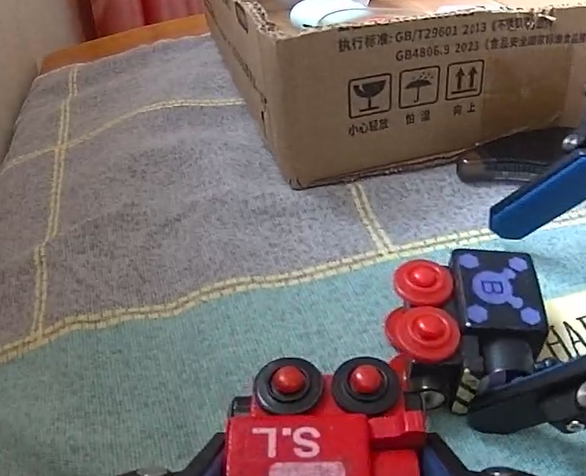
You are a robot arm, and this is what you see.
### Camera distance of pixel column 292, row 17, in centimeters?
approx. 38.4 centimeters

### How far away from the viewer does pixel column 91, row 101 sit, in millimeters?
approx. 364 millimeters

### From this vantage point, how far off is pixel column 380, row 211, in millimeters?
approx. 253 millimeters

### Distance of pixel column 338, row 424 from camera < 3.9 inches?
no

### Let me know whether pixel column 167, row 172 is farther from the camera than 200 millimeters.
yes

